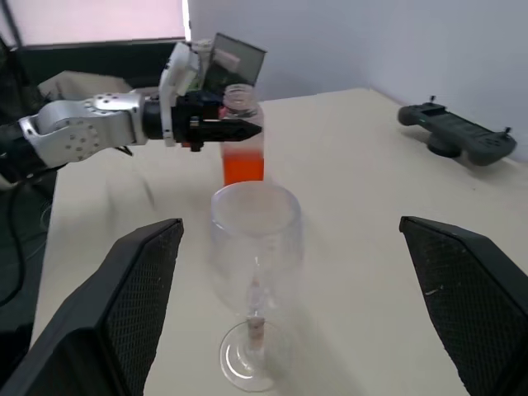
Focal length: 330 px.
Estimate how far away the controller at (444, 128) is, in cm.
60.0
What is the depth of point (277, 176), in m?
0.54
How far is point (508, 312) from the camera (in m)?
0.06
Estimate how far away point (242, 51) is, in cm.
111.2
